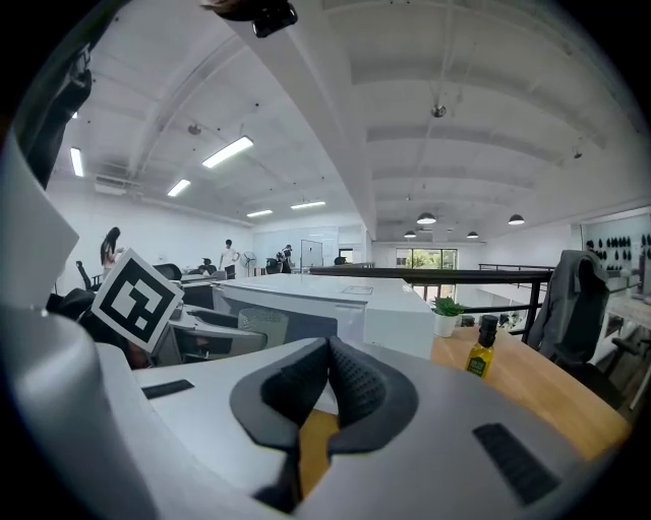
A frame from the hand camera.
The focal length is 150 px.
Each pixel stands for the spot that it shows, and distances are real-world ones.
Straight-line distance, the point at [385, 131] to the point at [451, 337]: 4.0 metres.
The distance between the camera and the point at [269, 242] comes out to 6.7 metres.
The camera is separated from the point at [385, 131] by 2.7 metres.
